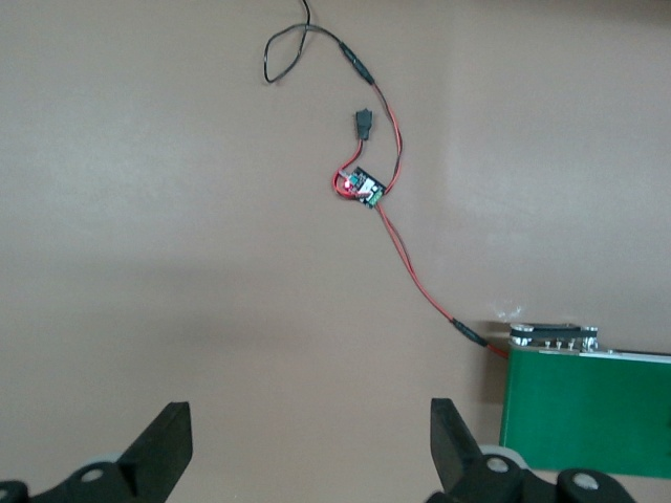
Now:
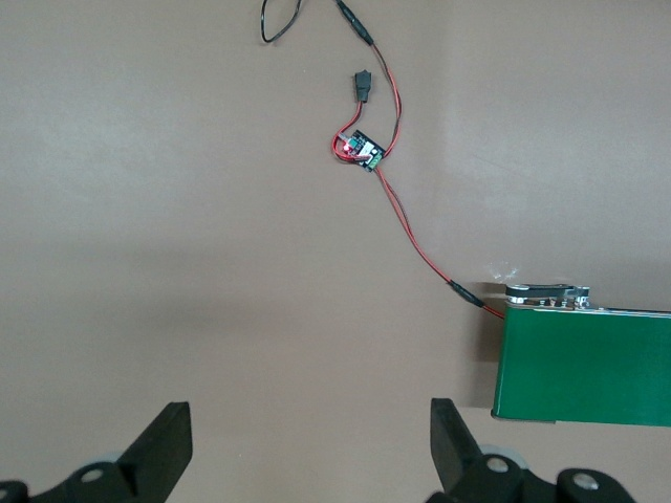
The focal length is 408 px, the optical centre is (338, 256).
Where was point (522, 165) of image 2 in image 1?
[525, 202]
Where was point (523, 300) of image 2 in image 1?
[528, 341]
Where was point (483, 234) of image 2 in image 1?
[486, 271]
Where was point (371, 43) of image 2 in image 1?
[372, 83]
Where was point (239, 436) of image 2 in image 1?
[236, 475]
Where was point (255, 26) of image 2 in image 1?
[258, 67]
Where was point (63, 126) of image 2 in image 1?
[71, 162]
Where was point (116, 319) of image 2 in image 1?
[116, 352]
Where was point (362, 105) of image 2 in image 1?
[363, 143]
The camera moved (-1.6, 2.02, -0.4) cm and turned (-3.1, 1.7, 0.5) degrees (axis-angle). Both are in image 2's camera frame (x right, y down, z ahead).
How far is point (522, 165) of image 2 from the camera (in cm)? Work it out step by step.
In image 1: (525, 202)
Lens distortion: small
With the camera's turn undone = (525, 202) rotated by (3.1, -1.7, -0.5) degrees = (512, 179)
Disparity in y = 179 - 165 = 14 px
Pixels from centre = 179 - 256 = -77 px
Depth = (focal length · move down - pixels from centre · move ahead) / disparity = (408 · 2.02 - (-77) · (-0.4)) / 14 = (824.16 - 30.8) / 14 = 793.36 / 14 = 56.7 cm
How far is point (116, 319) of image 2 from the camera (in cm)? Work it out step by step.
In image 1: (116, 352)
Lens distortion: small
With the camera's turn undone = (116, 352) rotated by (3.1, -1.7, -0.5) degrees = (103, 332)
Disparity in x = 103 - 116 = -13 px
Pixels from centre = 103 - 338 = -235 px
Depth = (focal length · move right - pixels from centre · move ahead) / disparity = (408 · (-1.6) - (-235) · (-0.4)) / (-13) = (-652.8 - 94) / (-13) = -746.8 / (-13) = 57.4 cm
